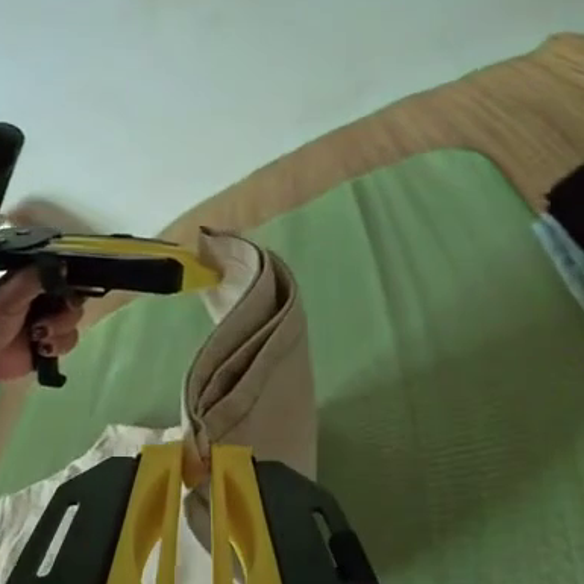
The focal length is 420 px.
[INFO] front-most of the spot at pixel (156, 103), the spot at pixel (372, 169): The spot at pixel (372, 169).
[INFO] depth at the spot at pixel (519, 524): 38.4 cm.
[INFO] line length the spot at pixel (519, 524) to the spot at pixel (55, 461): 102.7 cm.
